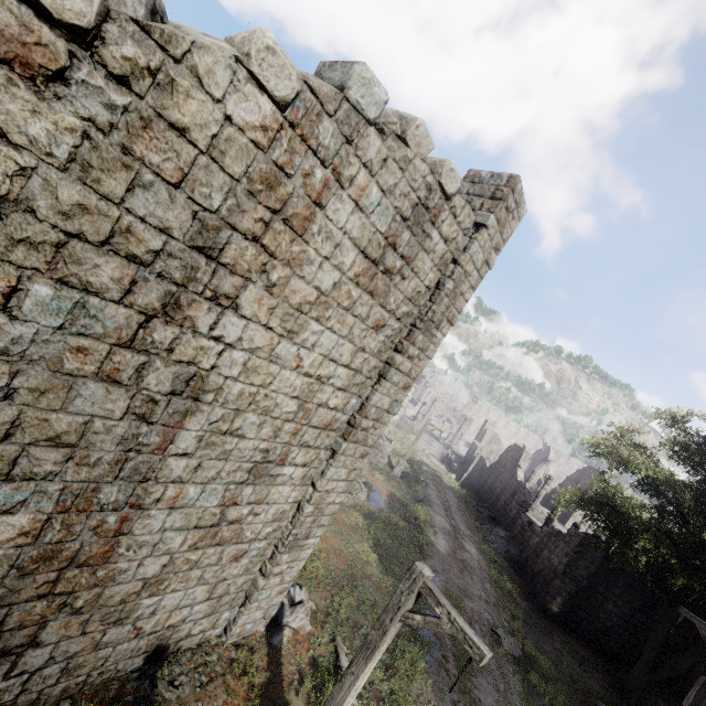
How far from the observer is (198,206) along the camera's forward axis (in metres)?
4.03

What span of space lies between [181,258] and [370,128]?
322 centimetres

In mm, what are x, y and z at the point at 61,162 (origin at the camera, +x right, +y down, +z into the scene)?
(-2577, -1680, 3117)

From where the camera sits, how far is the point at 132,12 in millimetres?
3031

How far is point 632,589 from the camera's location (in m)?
18.6

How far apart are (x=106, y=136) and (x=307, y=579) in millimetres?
12236

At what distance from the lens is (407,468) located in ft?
100

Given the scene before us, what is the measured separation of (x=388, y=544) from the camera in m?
15.9

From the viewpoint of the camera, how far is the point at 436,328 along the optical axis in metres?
8.34

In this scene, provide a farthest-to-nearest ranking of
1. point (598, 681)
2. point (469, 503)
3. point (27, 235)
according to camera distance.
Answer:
point (469, 503), point (598, 681), point (27, 235)

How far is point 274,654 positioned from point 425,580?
5334 millimetres

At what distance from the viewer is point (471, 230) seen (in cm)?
788

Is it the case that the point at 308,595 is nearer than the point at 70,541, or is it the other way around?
the point at 70,541

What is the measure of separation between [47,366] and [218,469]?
311 centimetres

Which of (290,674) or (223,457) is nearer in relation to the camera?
(223,457)

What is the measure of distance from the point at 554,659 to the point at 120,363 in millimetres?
20443

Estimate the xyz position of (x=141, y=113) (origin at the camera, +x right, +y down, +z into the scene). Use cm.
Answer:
(-199, -226, 333)

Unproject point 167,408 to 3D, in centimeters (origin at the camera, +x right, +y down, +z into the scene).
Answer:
(-259, 78, 492)

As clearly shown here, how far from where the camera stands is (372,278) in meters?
6.52

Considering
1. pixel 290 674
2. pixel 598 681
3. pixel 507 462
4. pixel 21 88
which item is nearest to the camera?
pixel 21 88

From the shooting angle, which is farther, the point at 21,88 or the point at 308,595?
the point at 308,595

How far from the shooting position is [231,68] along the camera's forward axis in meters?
3.64

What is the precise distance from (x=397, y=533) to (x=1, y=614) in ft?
52.4
